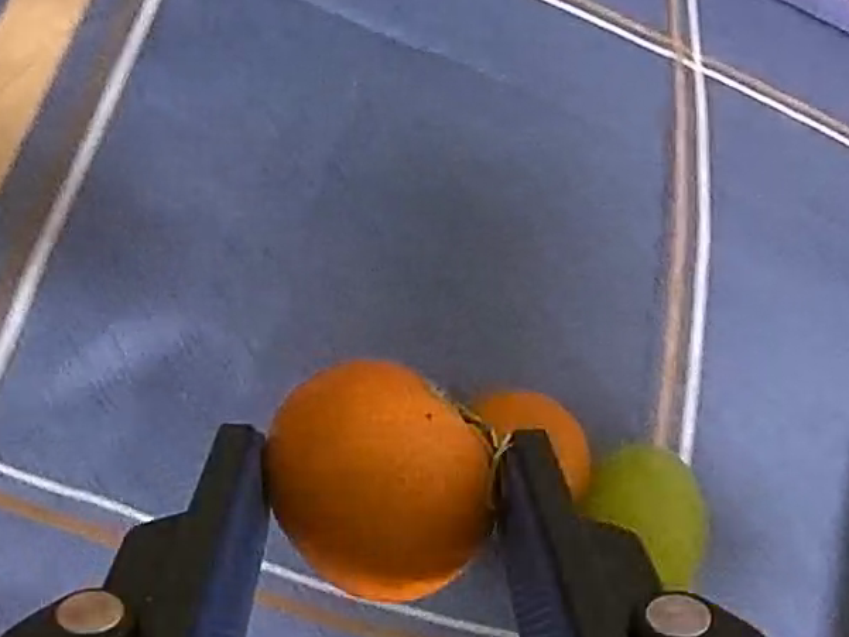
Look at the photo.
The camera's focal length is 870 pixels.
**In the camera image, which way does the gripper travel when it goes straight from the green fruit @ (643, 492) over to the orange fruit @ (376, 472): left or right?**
Left

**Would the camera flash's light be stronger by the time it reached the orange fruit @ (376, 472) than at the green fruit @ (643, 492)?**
Yes

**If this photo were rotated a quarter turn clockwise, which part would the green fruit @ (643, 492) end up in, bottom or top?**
Bottom

